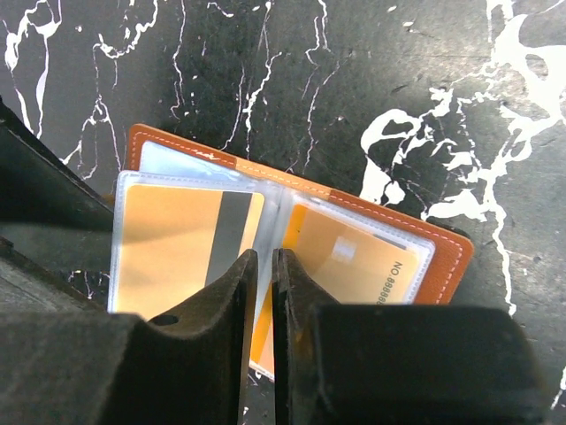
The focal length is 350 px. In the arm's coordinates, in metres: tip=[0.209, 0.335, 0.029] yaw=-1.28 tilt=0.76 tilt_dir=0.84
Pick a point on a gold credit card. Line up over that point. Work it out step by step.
Gold credit card: at (183, 234)
Spot straight below the gripper: (268, 252)
Error right in the picture ≈ -0.032 m
Error up in the picture ≈ 0.009 m
Picture right, in the arm's axes = (cos(yaw), sin(yaw)) = (cos(-1.28), sin(-1.28)) = (0.287, -0.958)
Picture up, in the arm's axes = (-sin(yaw), cos(yaw)) = (0.958, 0.287)
Move = error right × picture right + error up × picture up = -0.032 × (0.287, -0.958) + 0.009 × (0.958, 0.287) = (-0.001, 0.033) m
New position = tip + move = (0.209, 0.335) + (-0.001, 0.033) = (0.208, 0.368) m
Distance to move = √((-0.001)² + 0.033²) = 0.033 m
Already lined up (within 0.02 m)? 0.033 ≥ 0.02, so no
